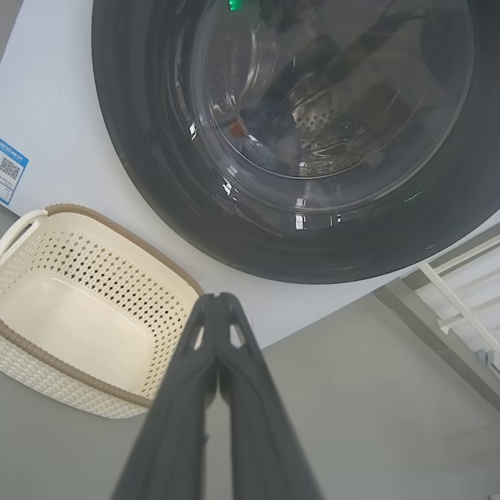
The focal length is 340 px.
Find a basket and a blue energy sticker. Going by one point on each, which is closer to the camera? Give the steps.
Basket: pixel (89, 297), depth ≈ 56.3 cm
Blue energy sticker: pixel (0, 162), depth ≈ 47.2 cm
Depths: 47.2 < 56.3
Closer: blue energy sticker
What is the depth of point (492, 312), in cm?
158.7
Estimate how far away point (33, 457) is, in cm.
38.5
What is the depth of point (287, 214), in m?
0.448
